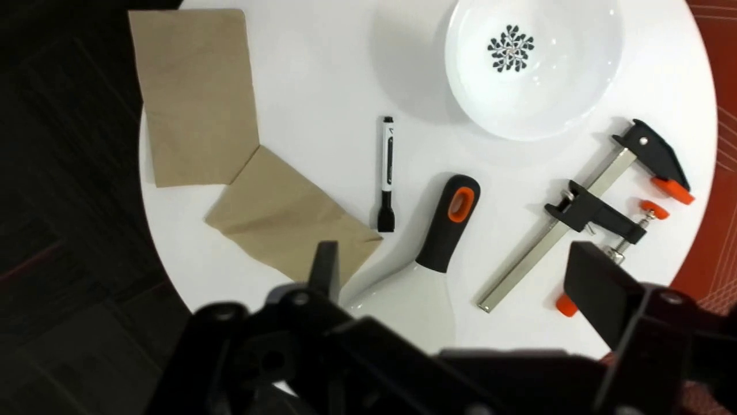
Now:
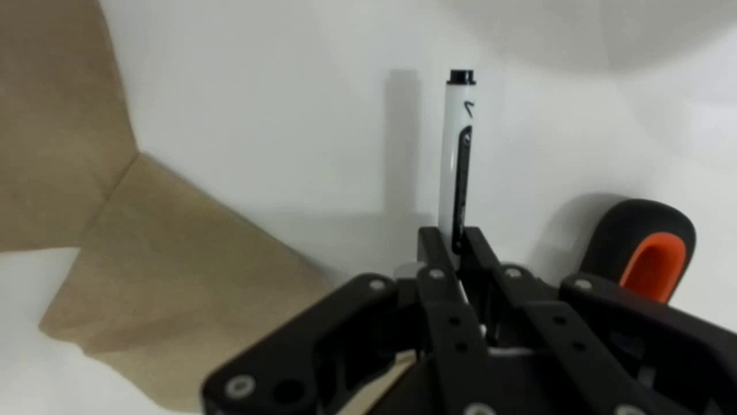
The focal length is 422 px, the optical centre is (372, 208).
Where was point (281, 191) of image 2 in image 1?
[316, 165]
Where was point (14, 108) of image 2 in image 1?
[214, 127]
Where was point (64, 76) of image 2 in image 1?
[235, 116]
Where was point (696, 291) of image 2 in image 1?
[490, 216]
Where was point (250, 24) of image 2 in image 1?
[309, 99]
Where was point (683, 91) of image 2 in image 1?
[476, 132]
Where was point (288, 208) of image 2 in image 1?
[318, 172]
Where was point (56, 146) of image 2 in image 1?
[227, 142]
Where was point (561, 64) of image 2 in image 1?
[429, 120]
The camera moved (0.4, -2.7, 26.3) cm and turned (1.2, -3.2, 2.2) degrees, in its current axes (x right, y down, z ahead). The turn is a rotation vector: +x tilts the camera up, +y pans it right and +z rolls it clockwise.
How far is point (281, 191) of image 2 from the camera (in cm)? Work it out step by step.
In image 1: (316, 165)
Lens distortion: small
Without the rotation = (316, 165) rotated by (-1.2, 3.2, -2.2) degrees = (338, 176)
Shift in x = 338 - 281 = 57 px
Pixels from centre = 338 - 372 = -34 px
Depth = (focal length * move right - pixels from centre * move ahead) / shift = (422 * 0.4 - (-34) * 26.3) / 57 = (168.8 - (-894.2)) / 57 = 1063 / 57 = 18.6 cm
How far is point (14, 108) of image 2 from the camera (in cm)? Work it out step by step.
In image 1: (214, 127)
Lens distortion: small
Without the rotation = (214, 127) rotated by (-1.2, 3.2, -2.2) degrees = (238, 143)
Shift in x = 238 - 14 = 224 px
Pixels from centre = 238 - 372 = -134 px
Depth = (focal length * move right - pixels from centre * move ahead) / shift = (422 * 0.4 - (-134) * 26.3) / 224 = (168.8 - (-3524.2)) / 224 = 3693 / 224 = 16.5 cm
